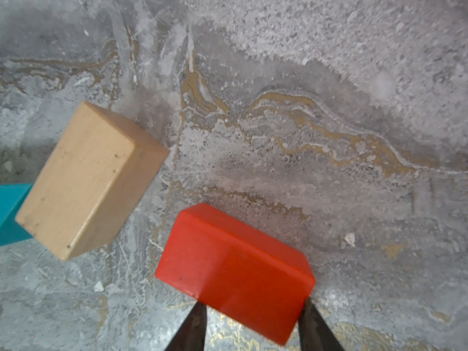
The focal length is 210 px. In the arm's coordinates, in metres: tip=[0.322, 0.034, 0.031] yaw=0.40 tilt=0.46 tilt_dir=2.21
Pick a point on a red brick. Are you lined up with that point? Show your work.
Red brick: pixel (232, 265)
Going straight down, the gripper lands at: (255, 310)
Error right in the picture ≈ -0.008 m
Error up in the picture ≈ 0.023 m
Picture right, in the arm's axes = (cos(yaw), sin(yaw)) = (cos(0.40), sin(0.40)) = (0.921, 0.389)
Picture up, in the arm's axes = (-sin(yaw), cos(yaw)) = (-0.389, 0.921)
Move = error right × picture right + error up × picture up = -0.008 × (0.921, 0.389) + 0.023 × (-0.389, 0.921) = (-0.016, 0.018) m
Goal = tip + move = (0.322, 0.034) + (-0.016, 0.018) = (0.306, 0.052) m
Length of the move = √((-0.016)² + 0.018²) = 0.024 m
Lined up (within 0.02 m)? 0.024 ≥ 0.02, so no
